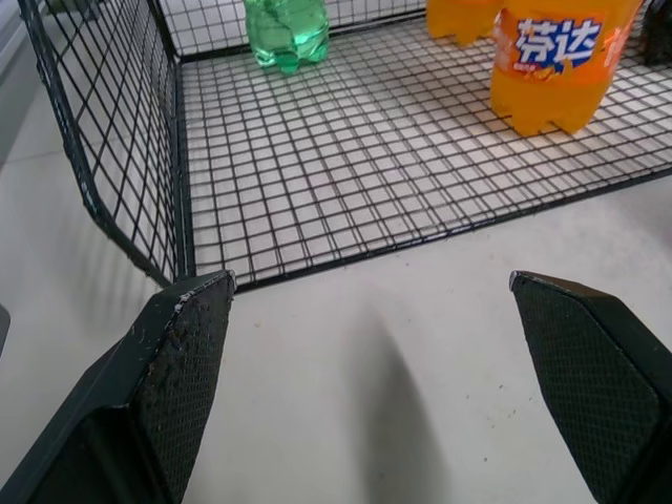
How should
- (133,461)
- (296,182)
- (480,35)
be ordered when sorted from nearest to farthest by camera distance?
(133,461)
(296,182)
(480,35)

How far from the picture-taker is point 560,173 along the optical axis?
0.206m

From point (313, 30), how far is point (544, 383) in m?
0.285

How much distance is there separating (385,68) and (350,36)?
0.073 metres

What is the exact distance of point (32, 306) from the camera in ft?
0.577

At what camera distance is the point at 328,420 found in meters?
0.132

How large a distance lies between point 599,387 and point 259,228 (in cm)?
15.6

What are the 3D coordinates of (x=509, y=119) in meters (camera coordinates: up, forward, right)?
(0.076, 0.231, 0.098)

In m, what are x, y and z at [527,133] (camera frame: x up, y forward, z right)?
(0.066, 0.227, 0.106)

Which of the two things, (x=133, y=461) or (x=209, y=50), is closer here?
(x=133, y=461)

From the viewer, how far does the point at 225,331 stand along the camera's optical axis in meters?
0.098

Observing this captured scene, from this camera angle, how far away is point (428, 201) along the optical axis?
20.1 cm

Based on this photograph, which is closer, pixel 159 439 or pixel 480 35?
pixel 159 439

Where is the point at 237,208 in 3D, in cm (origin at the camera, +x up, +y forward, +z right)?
(2.3, 20.9, -5.0)

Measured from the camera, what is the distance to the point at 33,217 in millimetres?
219

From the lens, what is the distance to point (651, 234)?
0.575 ft

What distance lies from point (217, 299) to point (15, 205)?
20.8 cm

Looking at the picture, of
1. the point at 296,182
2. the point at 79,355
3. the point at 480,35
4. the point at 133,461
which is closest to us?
the point at 133,461

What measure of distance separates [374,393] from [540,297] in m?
0.068

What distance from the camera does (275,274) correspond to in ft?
0.578

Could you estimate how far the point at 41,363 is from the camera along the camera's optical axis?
15.6 centimetres

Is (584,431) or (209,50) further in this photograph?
(209,50)

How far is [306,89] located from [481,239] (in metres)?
0.177
